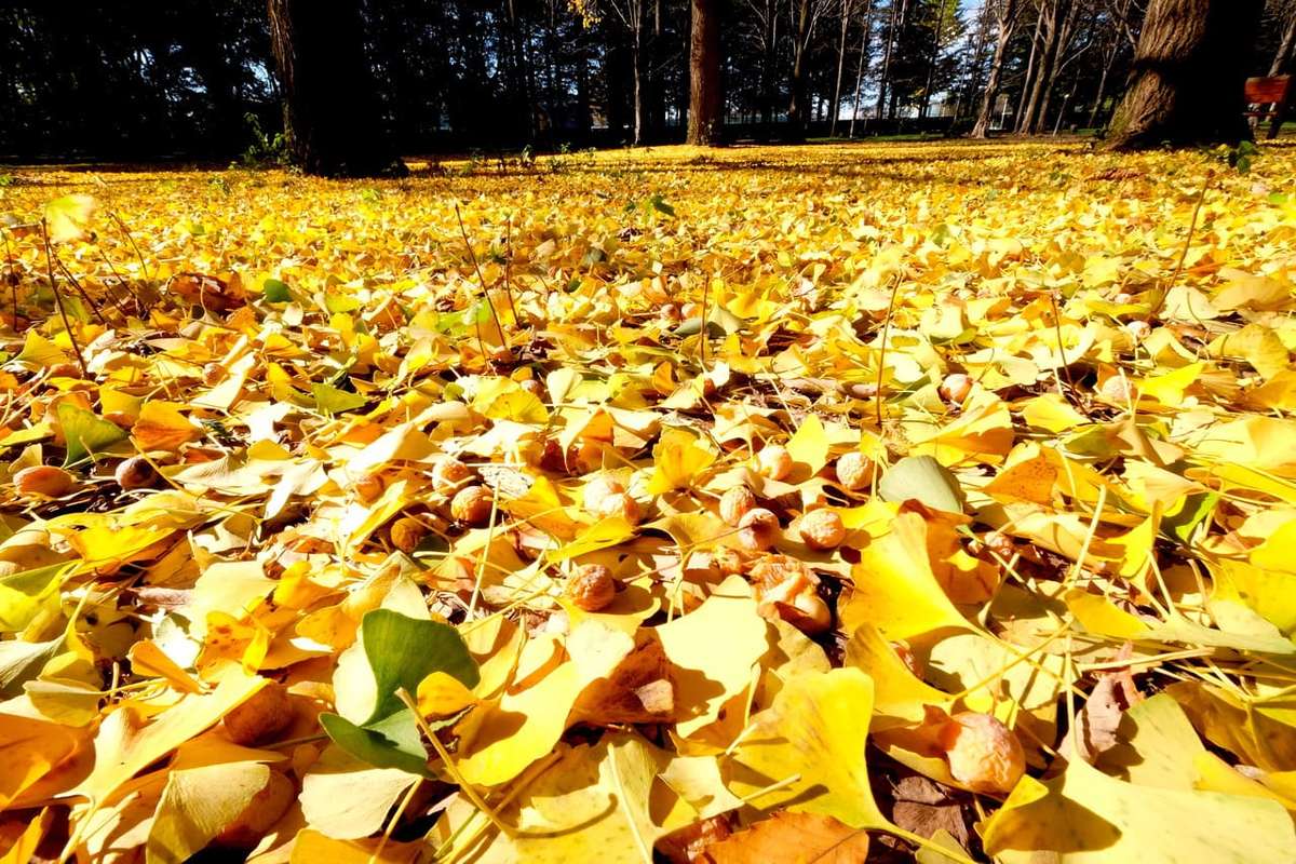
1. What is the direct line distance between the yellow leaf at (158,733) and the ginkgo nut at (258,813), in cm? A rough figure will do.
4 cm.
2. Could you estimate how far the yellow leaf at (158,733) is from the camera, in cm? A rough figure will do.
23 cm.
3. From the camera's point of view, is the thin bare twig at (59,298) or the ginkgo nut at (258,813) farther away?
The thin bare twig.
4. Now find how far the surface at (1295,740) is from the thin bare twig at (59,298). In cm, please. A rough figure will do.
64 cm.
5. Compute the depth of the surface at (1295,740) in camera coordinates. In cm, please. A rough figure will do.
21 cm.
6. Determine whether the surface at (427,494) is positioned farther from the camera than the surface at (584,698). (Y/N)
Y.
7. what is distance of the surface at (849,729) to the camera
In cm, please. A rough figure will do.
21 cm.
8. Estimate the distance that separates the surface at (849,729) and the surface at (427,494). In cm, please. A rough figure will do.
22 cm.
